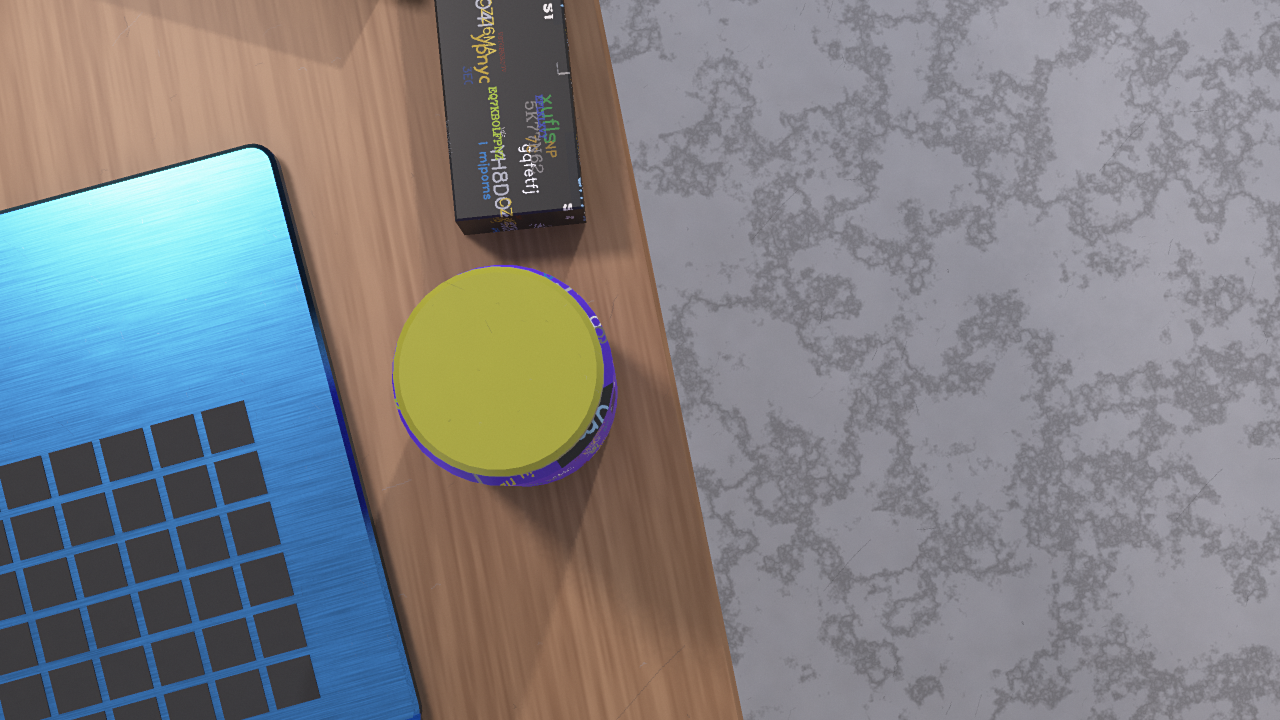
Determine whether point <1153, 27> or the jar at <505, 377> is closer to the camera. the jar at <505, 377>
How far is point <536, 21> from where the picture was taken? Report lengths in mm. No need to be exact. 652 mm
Is the camera closer to point <1279, 634> than to point <501, 421>? True or false? false
Could you estimate how far point <139, 650> is from the camera? Report lengths in mm. No need to be exact. 660 mm
